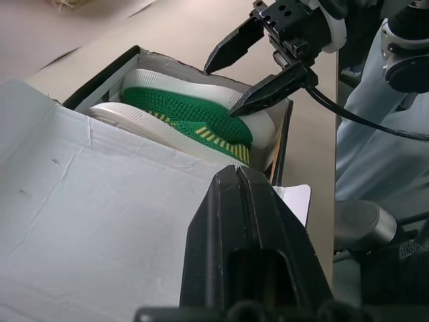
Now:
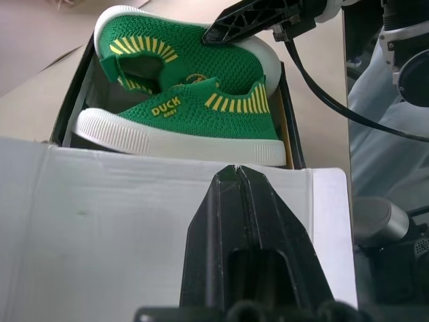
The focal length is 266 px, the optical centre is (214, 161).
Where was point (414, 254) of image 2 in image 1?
[399, 257]
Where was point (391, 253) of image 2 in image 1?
[377, 256]
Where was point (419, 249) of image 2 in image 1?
[403, 252]
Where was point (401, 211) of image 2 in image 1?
[389, 216]
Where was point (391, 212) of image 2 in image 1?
[379, 216]
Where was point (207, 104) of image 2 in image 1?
moved
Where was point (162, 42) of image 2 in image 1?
moved
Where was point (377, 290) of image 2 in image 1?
[363, 292]
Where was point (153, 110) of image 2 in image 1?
moved
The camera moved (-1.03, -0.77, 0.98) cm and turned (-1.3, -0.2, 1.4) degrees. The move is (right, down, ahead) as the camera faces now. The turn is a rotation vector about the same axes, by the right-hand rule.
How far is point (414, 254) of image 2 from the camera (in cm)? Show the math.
In image 1: (399, 257)
Lens distortion: too large to triangulate
Depth by eye ≈ 33.9 cm
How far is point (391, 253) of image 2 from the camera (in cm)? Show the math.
In image 1: (377, 256)
Lens distortion: small
Corrected for the turn = (377, 256) rotated by (1.3, 0.2, -1.4) degrees = (379, 245)
Parallax in x = 379 − 391 = -12 px
Pixels from centre = 379 − 214 = 165 px
Depth = (focal length × move right − pixels from centre × move ahead) ÷ parallax = (266 × (-1.03) − 165 × 0.98) ÷ (-12) = (-273.98 − 161.7) ÷ (-12) = -435.68 ÷ (-12) = 36.3 cm
